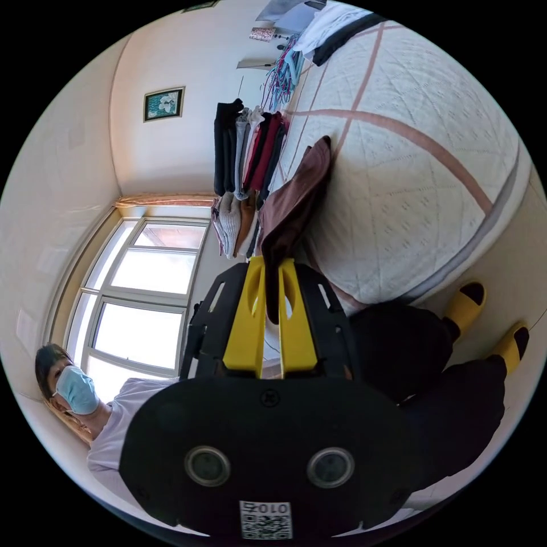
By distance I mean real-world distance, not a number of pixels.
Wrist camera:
Operator: Report the point-to-point distance between the point at (153, 306) and the point at (171, 297).
Robot: 11.1 inches
Operator: distance from the point at (345, 278) to the point at (411, 235)?
Robot: 4.5 inches
Operator: depth of the point at (171, 297)
Robot: 73.9 inches
Operator: What's the z-distance of the point at (411, 235) from the camera?
Robot: 5.3 inches
